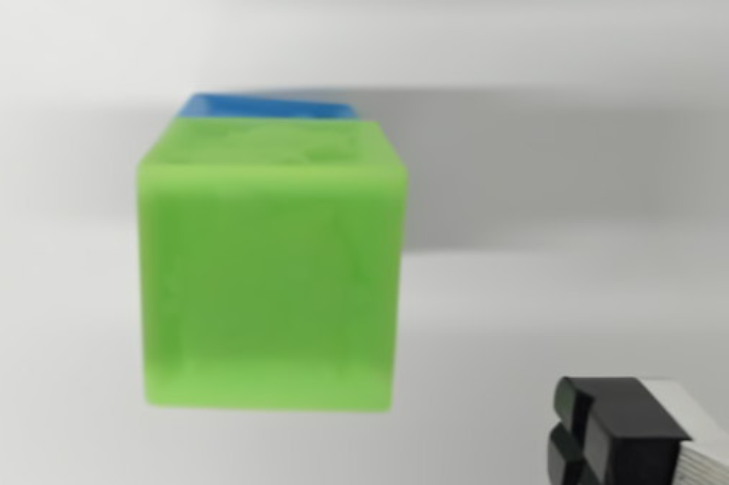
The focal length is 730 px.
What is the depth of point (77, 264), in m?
0.26
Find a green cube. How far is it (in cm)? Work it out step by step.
Position in the image: (273, 217)
Edge pixels: (140, 260), (398, 266)
Apparent size = sqrt((398 - 140)^2 + (266 - 260)^2) = 258 px
True size ≈ 5.2 cm
Distance = focal length * true size / apparent size = 730 * 5.2 / 258 = 14.7 cm
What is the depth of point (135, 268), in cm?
25.9
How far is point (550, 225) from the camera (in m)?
0.25
